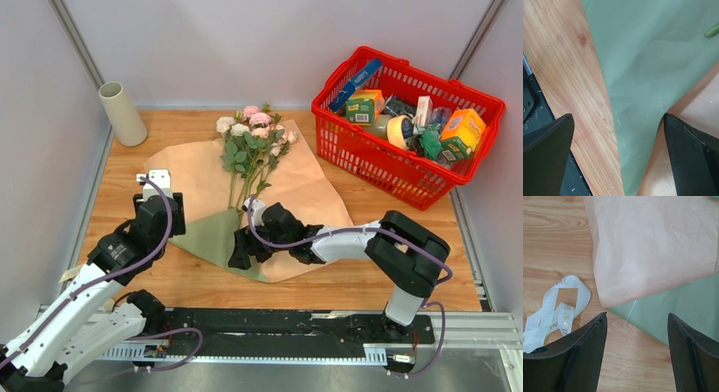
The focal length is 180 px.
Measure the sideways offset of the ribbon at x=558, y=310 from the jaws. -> Left 14.2 centimeters
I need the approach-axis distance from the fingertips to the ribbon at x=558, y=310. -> 9.7 centimeters
